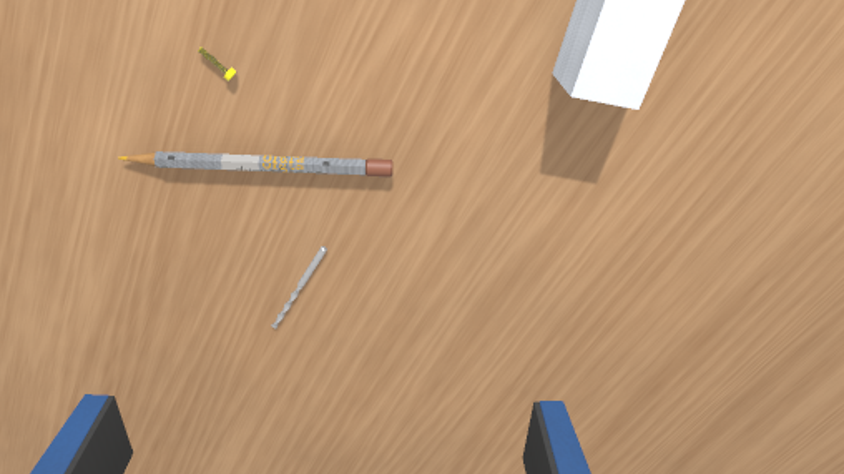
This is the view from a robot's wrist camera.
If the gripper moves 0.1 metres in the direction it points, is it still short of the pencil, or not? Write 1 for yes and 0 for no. 1
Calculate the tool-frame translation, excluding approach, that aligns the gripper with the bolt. Shift 0.060 metres left and 0.051 metres up.
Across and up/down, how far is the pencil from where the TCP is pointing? Translate 0.045 metres left and 0.006 metres up.
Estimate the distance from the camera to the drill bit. That's 0.295 metres.
